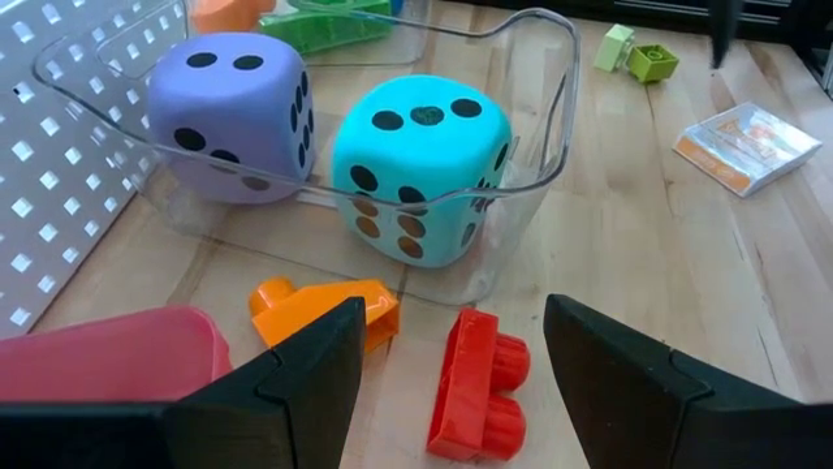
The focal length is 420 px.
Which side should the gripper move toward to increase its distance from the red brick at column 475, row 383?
Left.

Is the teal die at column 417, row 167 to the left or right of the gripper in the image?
Left.

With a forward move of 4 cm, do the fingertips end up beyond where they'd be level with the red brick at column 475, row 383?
No.

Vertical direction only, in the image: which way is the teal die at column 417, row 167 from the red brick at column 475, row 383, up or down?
Up.

